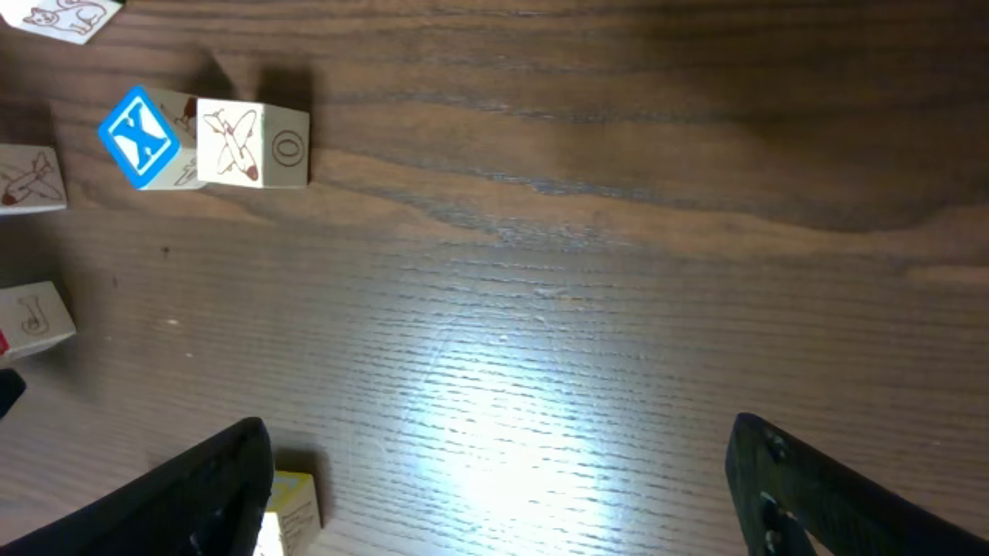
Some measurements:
Prompt: How far sideways, vertically and forward or back is the red drawing near (25, 186) from the tool tip? [mm]
Response: left 215 / up 14 / forward 152

Prompt: What's the vertical misalignment between the gripper heading and the blue-faced cube near (149, 125), seen in the wrist cam? [mm]
Response: up 45

Prompt: What left/right and up/down correction puts the cream picture block near (252, 132) dead ahead of the jaws? [mm]
Response: left 86 / up 44

Prompt: 60 millimeters forward along the gripper axis — would that still leave it short of the blue-faced cube near (149, 125)?
Response: yes

Prompt: How far away does the cream picture block near (252, 132) sit from the point where this was shot? [mm]
Response: 179

Prompt: Is it a move to the right to line the TCP up with the blue-faced cube near (149, 125)?
Response: no

